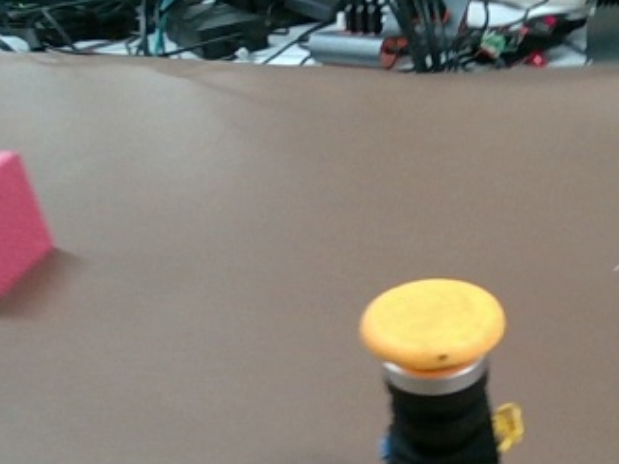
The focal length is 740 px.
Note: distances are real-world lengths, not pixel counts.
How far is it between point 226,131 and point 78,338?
0.935 feet

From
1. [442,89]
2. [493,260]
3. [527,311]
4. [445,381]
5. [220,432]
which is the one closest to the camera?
[445,381]

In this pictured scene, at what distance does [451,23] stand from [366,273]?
0.495 meters

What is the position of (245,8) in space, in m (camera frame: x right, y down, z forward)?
(-0.081, -0.296, 1.042)

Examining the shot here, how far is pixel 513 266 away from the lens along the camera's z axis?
0.354 meters

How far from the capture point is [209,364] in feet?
1.060

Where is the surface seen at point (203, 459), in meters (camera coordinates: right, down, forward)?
(-0.038, 0.083, 0.269)

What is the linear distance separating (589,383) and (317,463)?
0.108m

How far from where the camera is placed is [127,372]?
329mm

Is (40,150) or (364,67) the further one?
(364,67)

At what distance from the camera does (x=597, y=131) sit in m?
0.493

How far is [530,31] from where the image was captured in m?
0.731

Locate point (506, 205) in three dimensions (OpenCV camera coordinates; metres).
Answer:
(0.114, -0.016, 0.417)

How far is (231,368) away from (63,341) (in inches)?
3.62

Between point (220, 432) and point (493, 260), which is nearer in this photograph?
point (220, 432)

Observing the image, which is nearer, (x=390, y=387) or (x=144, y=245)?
(x=390, y=387)

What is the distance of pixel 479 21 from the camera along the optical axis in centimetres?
88.0

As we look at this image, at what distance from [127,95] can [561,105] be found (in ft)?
1.370

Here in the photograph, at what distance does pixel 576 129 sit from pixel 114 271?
317mm

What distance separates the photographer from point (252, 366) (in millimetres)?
317

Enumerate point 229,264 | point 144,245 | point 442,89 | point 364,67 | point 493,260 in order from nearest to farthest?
point 493,260
point 229,264
point 144,245
point 442,89
point 364,67

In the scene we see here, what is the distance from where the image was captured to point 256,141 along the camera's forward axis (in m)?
0.582

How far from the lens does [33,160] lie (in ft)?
2.030
